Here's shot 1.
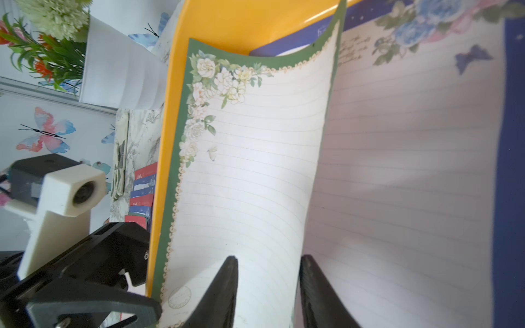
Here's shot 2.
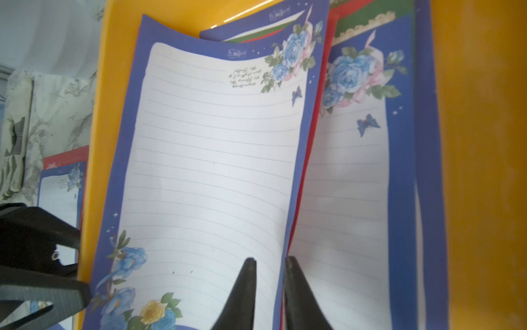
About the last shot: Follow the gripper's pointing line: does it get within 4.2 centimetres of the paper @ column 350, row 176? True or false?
False
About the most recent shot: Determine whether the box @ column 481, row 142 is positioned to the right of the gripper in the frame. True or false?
True
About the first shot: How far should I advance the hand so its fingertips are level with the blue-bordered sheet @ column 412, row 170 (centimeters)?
About 1.8 centimetres, forward only.
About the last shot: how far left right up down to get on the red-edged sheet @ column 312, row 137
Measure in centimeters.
Shift 2.9 centimetres to the right and 5.0 centimetres up.
